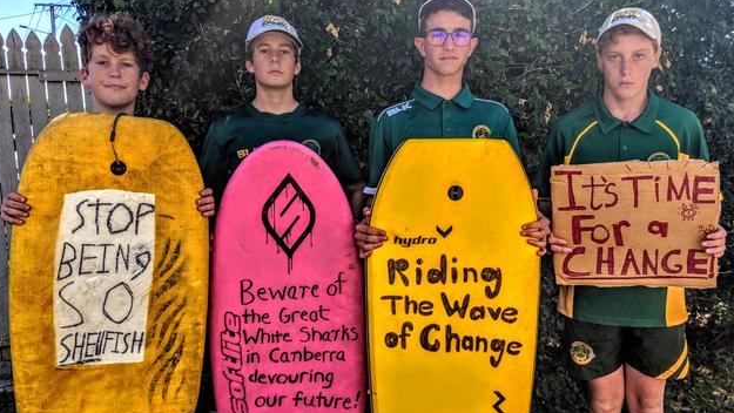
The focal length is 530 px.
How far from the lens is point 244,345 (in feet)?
6.60

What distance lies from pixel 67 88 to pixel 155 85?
82 cm

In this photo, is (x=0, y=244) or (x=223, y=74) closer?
(x=223, y=74)

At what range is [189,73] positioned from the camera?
2.44 m

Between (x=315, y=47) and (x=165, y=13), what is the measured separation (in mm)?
711

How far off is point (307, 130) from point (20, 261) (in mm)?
1115

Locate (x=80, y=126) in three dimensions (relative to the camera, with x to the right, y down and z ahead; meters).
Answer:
(-1.03, -0.29, 1.91)

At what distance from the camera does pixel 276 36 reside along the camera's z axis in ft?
6.85

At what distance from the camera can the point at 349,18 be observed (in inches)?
95.9

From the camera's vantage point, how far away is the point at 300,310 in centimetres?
202

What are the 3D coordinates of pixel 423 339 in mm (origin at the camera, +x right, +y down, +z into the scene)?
(209, 494, 1962)

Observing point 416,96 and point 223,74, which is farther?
point 223,74

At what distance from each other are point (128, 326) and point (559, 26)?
7.72 feet

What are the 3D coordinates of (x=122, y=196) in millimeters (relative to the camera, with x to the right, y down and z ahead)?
(-880, -36, 1908)

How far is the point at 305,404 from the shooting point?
204 cm

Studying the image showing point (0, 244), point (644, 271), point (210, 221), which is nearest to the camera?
point (644, 271)

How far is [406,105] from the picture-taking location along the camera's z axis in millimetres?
2019

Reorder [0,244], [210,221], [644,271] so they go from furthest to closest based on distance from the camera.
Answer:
[0,244]
[210,221]
[644,271]

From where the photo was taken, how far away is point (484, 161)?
6.31 feet

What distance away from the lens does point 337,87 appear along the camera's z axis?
2470mm

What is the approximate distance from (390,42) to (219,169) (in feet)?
3.29

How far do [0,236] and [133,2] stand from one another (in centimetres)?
159

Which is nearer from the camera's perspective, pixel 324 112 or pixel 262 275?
pixel 262 275
